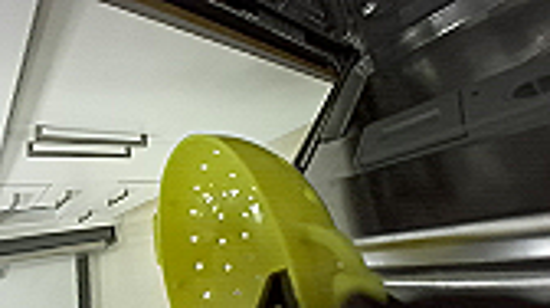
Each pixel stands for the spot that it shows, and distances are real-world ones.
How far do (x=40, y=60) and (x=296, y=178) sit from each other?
49.0 cm

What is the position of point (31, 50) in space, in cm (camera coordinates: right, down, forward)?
(-33.9, -14.4, 41.1)

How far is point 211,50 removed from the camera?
49.4 cm

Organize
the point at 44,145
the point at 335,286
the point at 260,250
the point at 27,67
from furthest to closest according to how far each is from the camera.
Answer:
the point at 44,145 > the point at 27,67 > the point at 260,250 > the point at 335,286

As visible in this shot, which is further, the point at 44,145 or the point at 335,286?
the point at 44,145

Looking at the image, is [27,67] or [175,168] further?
[27,67]

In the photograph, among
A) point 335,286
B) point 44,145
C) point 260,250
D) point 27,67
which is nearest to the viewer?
point 335,286

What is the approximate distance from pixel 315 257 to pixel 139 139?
81.0cm

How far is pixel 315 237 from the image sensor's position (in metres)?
0.10

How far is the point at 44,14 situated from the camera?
1.172ft

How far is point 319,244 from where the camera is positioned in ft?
0.33

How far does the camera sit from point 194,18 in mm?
452

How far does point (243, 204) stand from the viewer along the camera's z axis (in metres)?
0.20

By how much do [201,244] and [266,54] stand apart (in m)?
0.44

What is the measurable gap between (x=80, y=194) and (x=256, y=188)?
4.895ft

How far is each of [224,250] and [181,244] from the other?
2.9 centimetres

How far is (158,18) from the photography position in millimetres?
409

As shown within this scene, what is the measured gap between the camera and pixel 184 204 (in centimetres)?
20.5

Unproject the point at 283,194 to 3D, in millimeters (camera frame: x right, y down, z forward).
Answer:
(3, 16, 116)

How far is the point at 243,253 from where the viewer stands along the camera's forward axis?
0.643 feet

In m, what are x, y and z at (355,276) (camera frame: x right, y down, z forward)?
(0.025, 0.038, 0.090)

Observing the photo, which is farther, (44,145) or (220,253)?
(44,145)

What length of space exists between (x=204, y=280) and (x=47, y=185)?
45.07 inches
